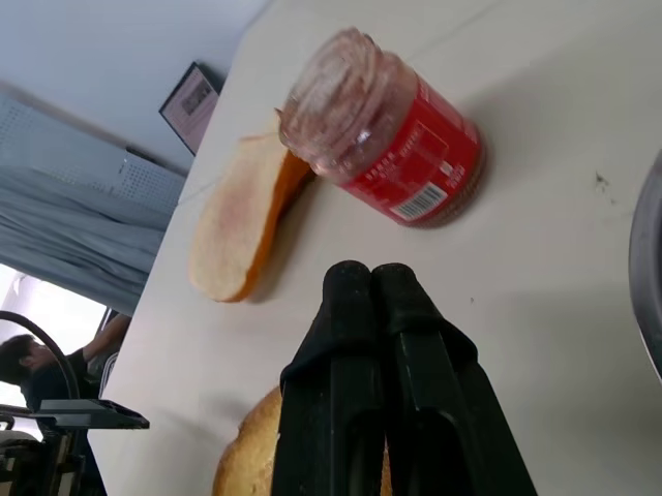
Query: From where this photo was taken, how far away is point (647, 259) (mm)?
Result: 111 millimetres
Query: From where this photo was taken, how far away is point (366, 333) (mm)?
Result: 67 millimetres
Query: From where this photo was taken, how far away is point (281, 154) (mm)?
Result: 296 millimetres
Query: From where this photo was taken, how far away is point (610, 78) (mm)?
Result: 159 millimetres
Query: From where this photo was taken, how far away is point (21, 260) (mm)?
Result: 1251 millimetres
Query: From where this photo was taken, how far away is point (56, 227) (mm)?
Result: 1307 millimetres
